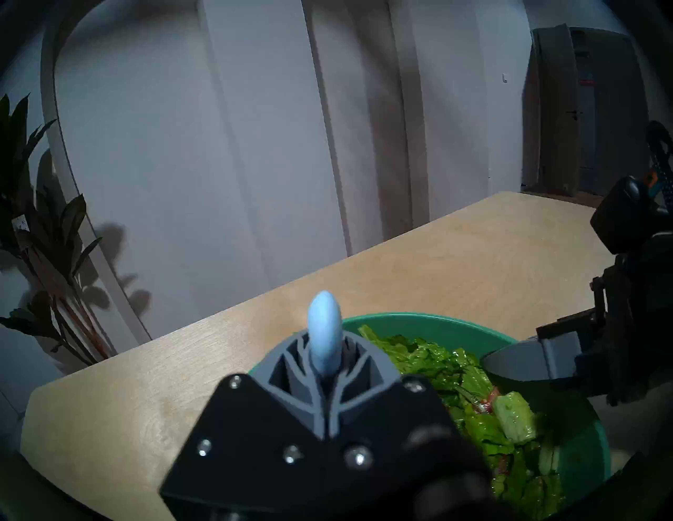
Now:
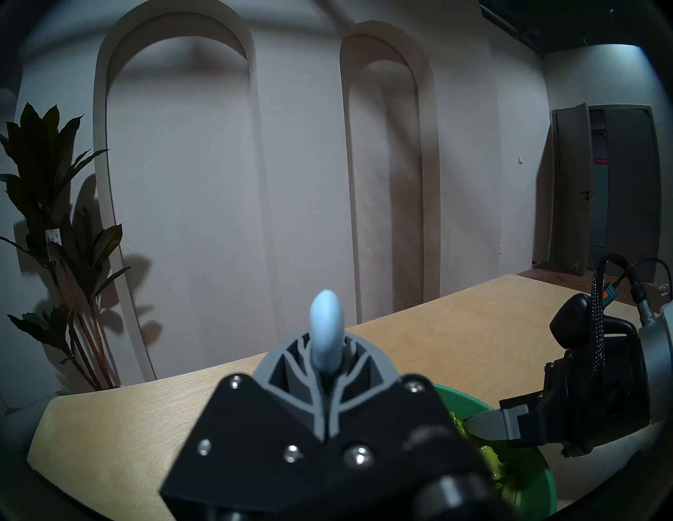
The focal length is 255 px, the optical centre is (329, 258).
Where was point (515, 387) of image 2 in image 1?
[529, 309]
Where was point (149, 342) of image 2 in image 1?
[141, 311]
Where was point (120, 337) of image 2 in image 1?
[108, 312]
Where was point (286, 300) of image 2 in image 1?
[273, 248]
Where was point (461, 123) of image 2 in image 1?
[440, 38]
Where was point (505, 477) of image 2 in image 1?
[543, 434]
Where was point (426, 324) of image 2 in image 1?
[420, 250]
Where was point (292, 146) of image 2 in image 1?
[253, 76]
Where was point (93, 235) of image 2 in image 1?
[59, 212]
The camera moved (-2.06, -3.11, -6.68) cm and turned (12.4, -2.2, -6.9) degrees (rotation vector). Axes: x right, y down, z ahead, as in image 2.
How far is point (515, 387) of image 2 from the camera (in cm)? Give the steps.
Match in image 1: (529, 309)
Lens distortion: too large to triangulate
Estimated depth ~ 32.4 cm
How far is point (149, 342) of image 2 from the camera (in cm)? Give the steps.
Match in image 1: (141, 311)
Lens distortion: too large to triangulate
Estimated depth ~ 136.1 cm
